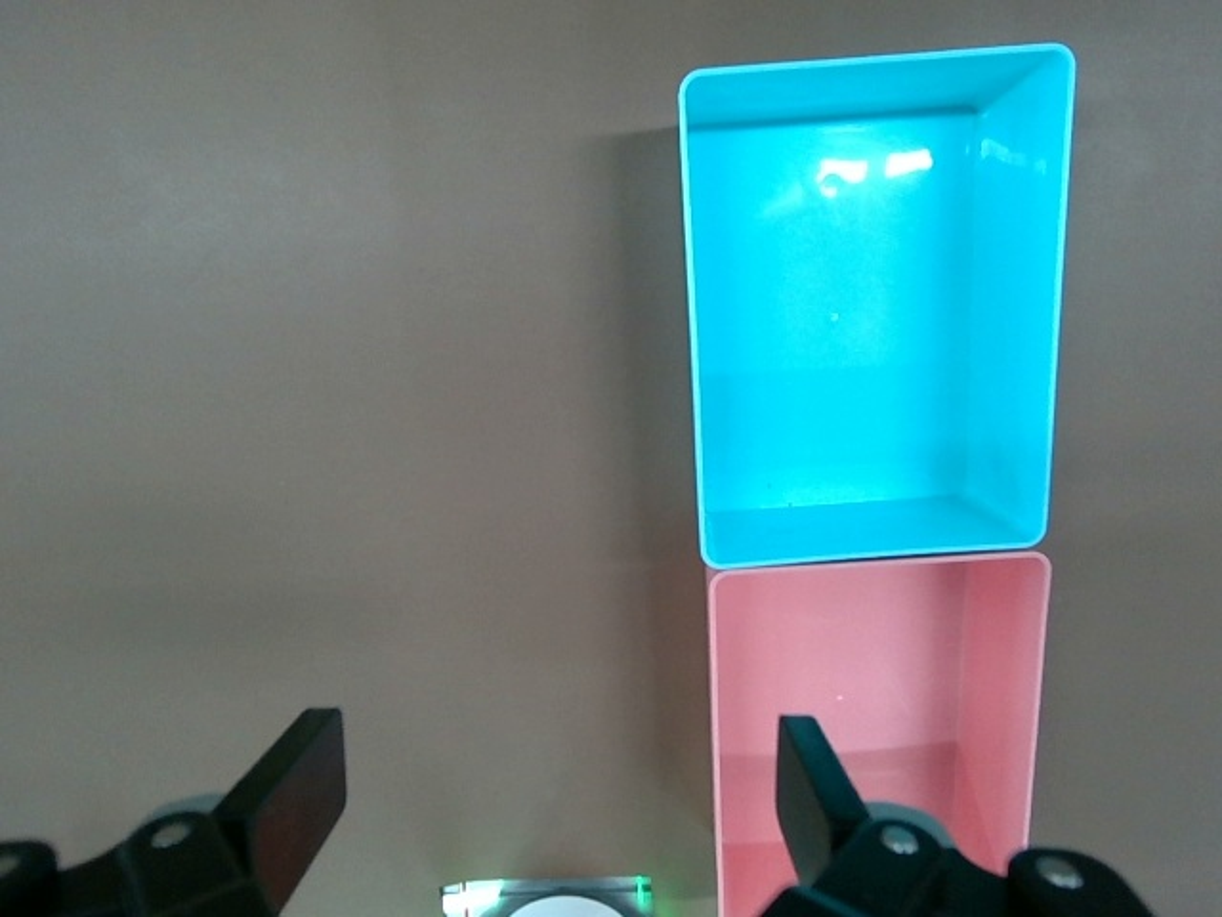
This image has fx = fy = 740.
The answer for where the blue bin seen at <875, 199> is vertically in the image relative to the pink bin seen at <913, 658> is up.
For the blue bin seen at <875, 199> to be centred across the width of the image, it must move to the left.
To sit at the horizontal centre of the frame, the pink bin seen at <913, 658> should move left.
